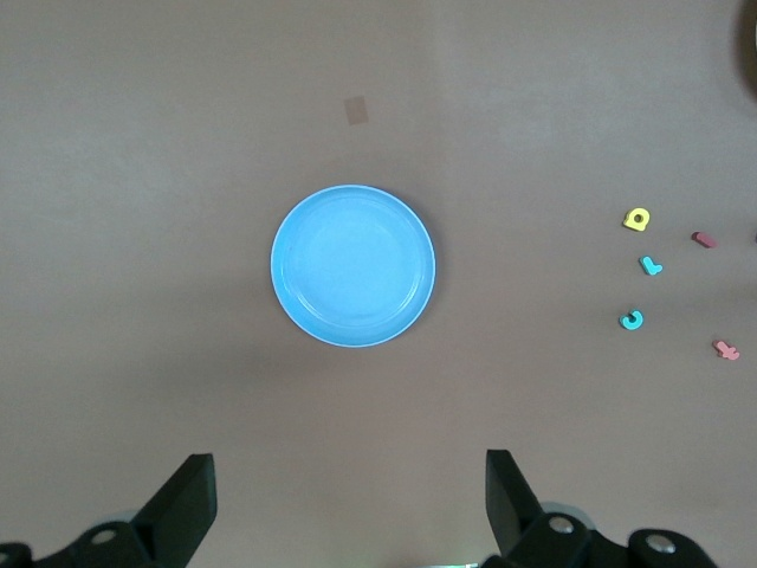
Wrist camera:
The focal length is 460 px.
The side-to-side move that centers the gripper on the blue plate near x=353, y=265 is 0.026 m to the left.
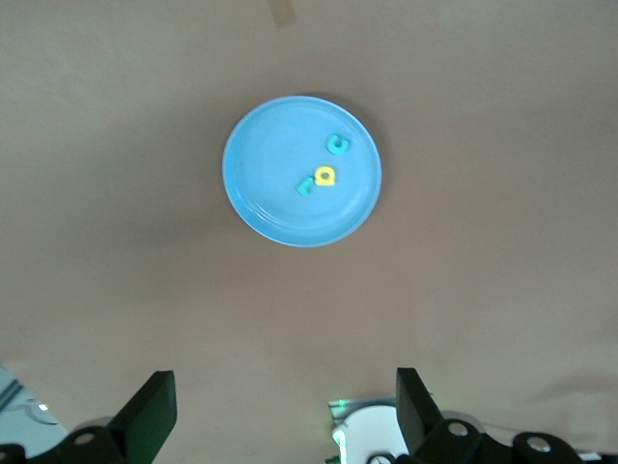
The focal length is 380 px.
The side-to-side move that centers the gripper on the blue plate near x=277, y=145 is 0.033 m to the left.
